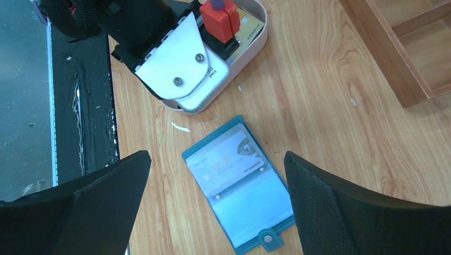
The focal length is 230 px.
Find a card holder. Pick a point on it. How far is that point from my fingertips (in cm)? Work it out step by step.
Where the fingertips would meet: pixel (214, 156), depth ~ 14.9 cm
Card holder: pixel (235, 175), depth ~ 30.4 cm
Ahead = object depth - fingertip depth = 30.4 - 14.9 = 15.5 cm
Right of the fingertips ~ 2.2 cm
Down from the fingertips ~ 4.5 cm
Total distance = sqrt(ahead**2 + right**2 + down**2) = sqrt(15.5**2 + 2.2**2 + 4.5**2) = 16.3 cm
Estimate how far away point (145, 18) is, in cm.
18.3
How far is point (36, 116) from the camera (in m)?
0.42
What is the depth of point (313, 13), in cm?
32.8
